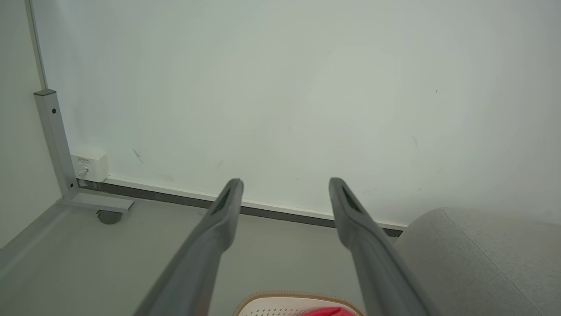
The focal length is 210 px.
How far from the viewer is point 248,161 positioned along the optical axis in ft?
2.37

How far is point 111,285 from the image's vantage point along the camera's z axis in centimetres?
50.7

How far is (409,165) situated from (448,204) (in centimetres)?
30.1

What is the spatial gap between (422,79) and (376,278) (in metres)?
0.74

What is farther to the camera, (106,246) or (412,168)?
(412,168)

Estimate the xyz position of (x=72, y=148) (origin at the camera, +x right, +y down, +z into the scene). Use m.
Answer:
(-0.667, -0.063, 0.651)

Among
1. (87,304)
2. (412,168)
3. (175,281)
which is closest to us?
(175,281)

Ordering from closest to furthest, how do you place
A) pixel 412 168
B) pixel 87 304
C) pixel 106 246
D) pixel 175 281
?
1. pixel 175 281
2. pixel 87 304
3. pixel 106 246
4. pixel 412 168

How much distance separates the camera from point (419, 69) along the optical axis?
60.0cm

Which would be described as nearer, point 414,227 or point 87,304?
point 87,304

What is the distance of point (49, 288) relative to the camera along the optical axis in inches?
18.08

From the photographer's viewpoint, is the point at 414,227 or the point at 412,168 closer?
the point at 414,227

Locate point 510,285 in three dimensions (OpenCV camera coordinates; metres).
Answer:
(0.446, 0.229, 0.384)

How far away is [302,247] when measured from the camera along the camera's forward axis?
765 mm

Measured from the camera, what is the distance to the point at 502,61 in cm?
59.2

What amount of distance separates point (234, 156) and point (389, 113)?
51.2 centimetres

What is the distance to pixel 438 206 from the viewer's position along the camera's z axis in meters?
0.87

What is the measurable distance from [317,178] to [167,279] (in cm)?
72.9

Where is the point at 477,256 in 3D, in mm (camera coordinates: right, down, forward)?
(434, 196, 452)

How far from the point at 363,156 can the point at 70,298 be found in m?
0.88

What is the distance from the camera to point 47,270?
19.18 inches

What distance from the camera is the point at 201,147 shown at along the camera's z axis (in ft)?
2.26

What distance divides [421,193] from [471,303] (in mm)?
473
